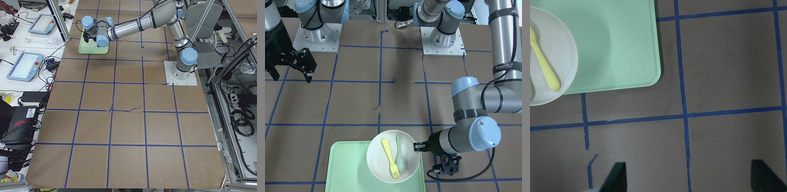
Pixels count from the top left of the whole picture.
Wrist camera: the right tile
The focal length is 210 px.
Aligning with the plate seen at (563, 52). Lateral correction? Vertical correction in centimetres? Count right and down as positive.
(-27.1, -11.7)
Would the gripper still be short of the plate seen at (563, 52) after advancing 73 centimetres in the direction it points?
no
